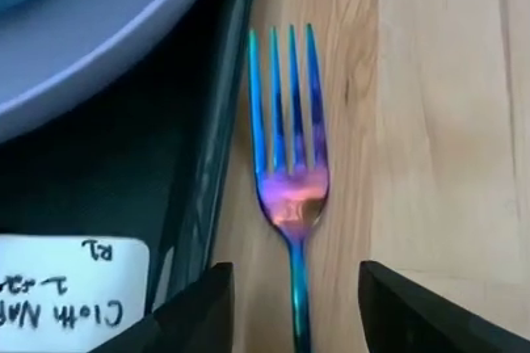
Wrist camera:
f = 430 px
Q: For the white label @ (57,314), what's the left/right correction for the gripper?
A: left by 6.4 cm
Q: What's the along-axis gap between the gripper tips and the iridescent fork @ (295,217)?
A: approx. 2.6 cm
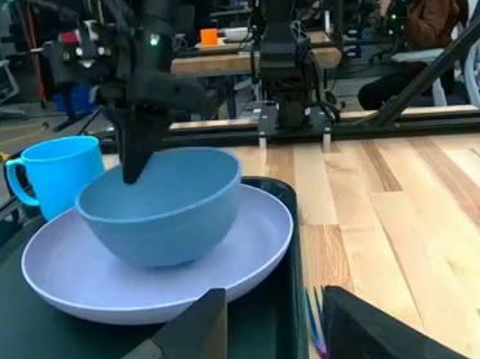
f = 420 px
Q: For the bright blue cup @ (59,171), what's the left/right correction for the gripper?
A: left by 21.4 cm
Q: What's the along-axis gap between the gripper tips and the plate @ (70,288)?
A: approx. 24.2 cm
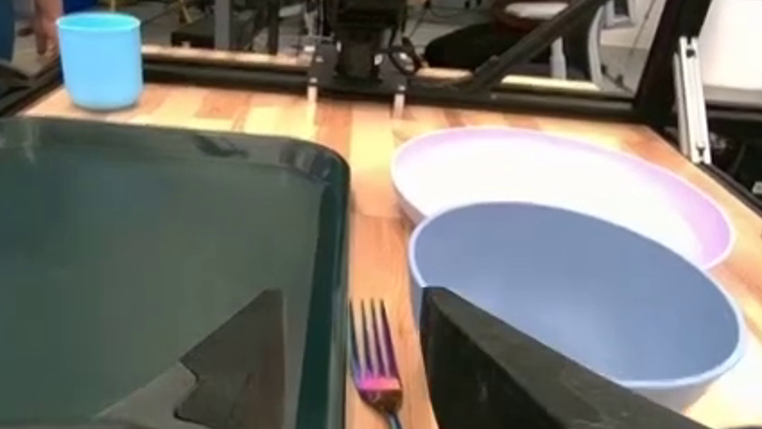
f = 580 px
Q: For the fork @ (377,368), what's the left/right correction for the gripper?
A: right by 2.6 cm
Q: What's the along-axis gap between the gripper tips and the fork @ (377,368)?
A: approx. 16.4 cm
